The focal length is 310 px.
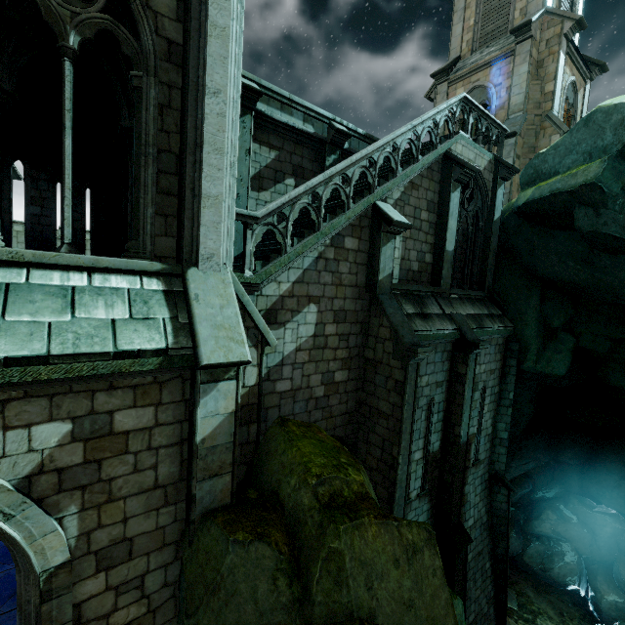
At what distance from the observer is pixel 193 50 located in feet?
16.1

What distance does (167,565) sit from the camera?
497cm

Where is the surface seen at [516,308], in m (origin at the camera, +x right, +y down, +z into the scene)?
(7.90, -0.17, 12.12)

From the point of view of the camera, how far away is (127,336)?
13.8 ft

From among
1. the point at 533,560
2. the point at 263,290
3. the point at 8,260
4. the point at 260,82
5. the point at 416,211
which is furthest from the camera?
the point at 533,560

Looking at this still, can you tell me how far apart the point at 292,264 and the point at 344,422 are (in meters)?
4.80

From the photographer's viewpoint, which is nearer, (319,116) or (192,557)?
(192,557)

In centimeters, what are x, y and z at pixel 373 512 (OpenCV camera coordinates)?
(89, 293, 458)

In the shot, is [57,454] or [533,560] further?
[533,560]

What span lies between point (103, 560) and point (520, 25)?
22986 mm

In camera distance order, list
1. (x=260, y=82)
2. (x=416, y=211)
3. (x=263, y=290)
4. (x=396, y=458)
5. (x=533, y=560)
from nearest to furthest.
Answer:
(x=263, y=290)
(x=396, y=458)
(x=260, y=82)
(x=416, y=211)
(x=533, y=560)

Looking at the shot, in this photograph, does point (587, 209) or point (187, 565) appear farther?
point (587, 209)

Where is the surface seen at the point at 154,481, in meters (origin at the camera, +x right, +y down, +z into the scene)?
(-2.38, 2.56, 4.71)

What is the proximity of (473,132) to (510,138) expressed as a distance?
2602 millimetres

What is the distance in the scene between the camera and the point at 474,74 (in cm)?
1667

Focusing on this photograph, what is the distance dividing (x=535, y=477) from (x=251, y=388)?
2025 centimetres

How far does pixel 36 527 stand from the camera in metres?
3.86

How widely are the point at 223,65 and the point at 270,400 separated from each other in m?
6.54

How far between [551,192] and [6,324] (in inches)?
488

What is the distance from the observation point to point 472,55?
17484 millimetres

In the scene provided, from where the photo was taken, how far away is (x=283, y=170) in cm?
978

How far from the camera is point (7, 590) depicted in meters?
7.00

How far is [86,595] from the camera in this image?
4.32 metres
